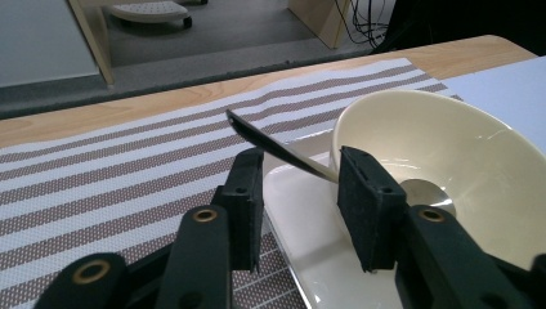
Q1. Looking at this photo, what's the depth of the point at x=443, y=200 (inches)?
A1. Its depth is about 7.4 in.

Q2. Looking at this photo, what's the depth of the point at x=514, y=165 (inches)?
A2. Its depth is about 6.3 in.

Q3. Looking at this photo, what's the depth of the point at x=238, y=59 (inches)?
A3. Its depth is about 55.8 in.

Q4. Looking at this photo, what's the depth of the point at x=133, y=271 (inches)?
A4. Its depth is about 2.5 in.

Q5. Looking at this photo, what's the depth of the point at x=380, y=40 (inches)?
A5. Its depth is about 64.8 in.

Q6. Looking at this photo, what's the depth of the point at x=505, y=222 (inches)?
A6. Its depth is about 6.2 in.

